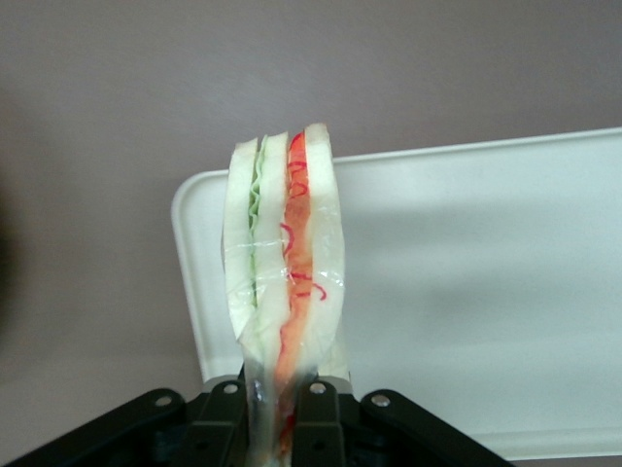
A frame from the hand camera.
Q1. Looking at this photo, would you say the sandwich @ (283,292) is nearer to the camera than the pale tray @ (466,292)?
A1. Yes

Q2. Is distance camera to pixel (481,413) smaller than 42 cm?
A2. Yes

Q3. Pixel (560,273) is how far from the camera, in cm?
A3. 29.3 cm

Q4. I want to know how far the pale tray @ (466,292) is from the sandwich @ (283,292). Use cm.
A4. 21.1 cm

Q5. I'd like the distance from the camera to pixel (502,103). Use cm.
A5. 26.9 cm

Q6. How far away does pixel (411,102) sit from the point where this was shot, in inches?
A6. 10.7 in

